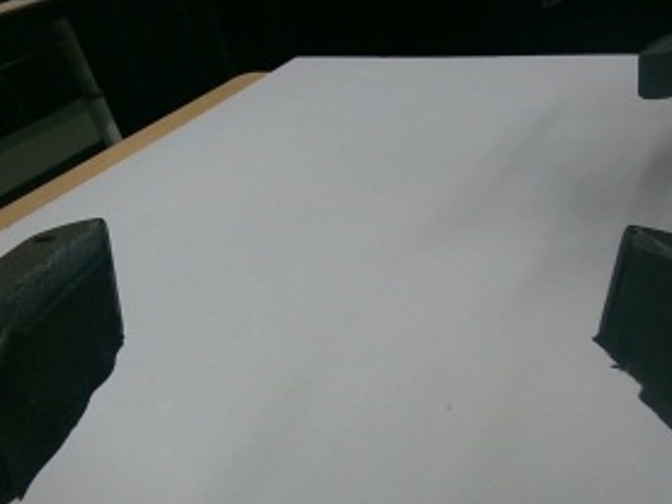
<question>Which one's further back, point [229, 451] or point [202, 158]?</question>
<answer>point [202, 158]</answer>
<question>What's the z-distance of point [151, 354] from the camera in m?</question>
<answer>0.273 metres</answer>
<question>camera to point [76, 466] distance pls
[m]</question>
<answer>0.223 metres</answer>
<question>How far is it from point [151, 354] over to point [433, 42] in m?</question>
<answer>1.190 metres</answer>
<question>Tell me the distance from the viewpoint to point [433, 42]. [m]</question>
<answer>1.273 metres</answer>
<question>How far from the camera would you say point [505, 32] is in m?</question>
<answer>1.139 metres</answer>
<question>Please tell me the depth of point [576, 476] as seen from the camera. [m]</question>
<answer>0.184 metres</answer>
